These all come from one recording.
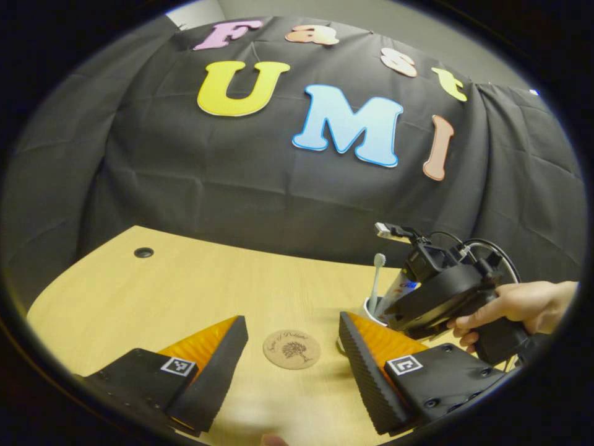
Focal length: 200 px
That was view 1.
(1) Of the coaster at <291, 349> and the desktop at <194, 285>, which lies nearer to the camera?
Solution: The closer one is the coaster.
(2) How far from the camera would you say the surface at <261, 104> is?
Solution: It's about 61.4 cm away.
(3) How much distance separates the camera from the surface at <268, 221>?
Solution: 73.7 cm from the camera.
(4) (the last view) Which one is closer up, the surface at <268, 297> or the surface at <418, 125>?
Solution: The nearer one is the surface at <268, 297>.
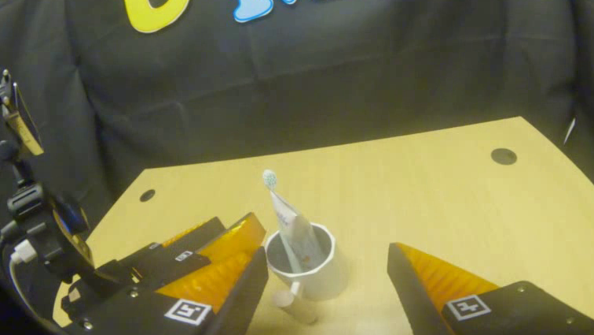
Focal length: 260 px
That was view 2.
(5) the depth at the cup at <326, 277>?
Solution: 23.6 cm or so.
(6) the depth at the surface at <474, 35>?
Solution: Approximately 40.7 cm.
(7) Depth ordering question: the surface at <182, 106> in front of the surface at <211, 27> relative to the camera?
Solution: no
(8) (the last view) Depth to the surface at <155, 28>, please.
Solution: About 58.7 cm from the camera.
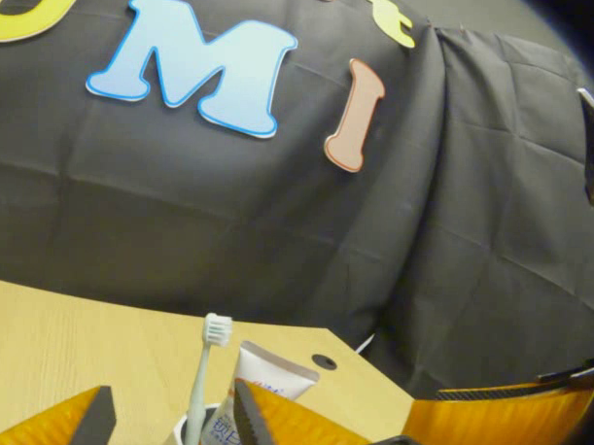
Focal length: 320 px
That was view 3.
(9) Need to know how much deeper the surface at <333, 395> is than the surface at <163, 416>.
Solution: It's 19.6 cm farther away.
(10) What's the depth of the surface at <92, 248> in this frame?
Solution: Roughly 51.1 cm from the viewpoint.
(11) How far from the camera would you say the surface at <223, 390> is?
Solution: 38.0 cm or so.
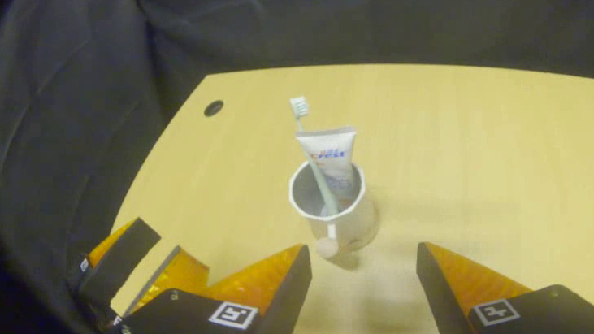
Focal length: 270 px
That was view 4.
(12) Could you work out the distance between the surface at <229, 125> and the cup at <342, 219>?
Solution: It comes to 41.3 cm.
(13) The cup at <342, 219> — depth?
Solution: Looks like 24.0 cm.
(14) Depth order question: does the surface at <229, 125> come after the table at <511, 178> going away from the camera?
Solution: yes
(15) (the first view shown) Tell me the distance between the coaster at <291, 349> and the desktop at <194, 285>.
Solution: 27.7 cm
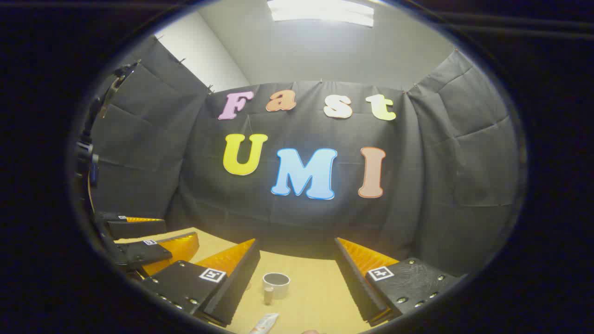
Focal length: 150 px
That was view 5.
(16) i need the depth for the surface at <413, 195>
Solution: 70.6 cm from the camera.
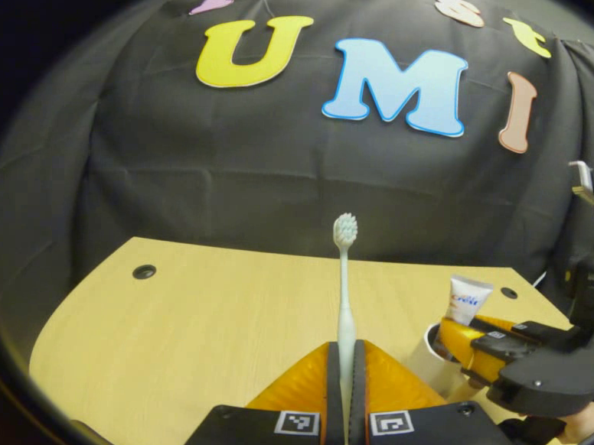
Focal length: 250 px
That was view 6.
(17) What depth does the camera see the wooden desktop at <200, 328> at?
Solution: 37.6 cm or so.
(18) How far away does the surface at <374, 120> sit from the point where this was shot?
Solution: Maybe 60.5 cm.
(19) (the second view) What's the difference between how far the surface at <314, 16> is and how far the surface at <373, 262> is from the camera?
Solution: Around 17.4 cm deeper.
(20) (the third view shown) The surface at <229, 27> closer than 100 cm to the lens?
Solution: yes
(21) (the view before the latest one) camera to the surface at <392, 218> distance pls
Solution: 70.1 cm from the camera.
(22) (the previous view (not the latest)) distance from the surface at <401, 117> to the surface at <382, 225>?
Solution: Approximately 90.3 cm.
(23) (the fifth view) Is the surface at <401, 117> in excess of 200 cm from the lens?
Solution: no
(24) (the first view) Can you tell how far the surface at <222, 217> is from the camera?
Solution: Looks like 71.1 cm.
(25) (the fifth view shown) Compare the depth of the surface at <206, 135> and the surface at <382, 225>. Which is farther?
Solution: It's the surface at <206, 135>.
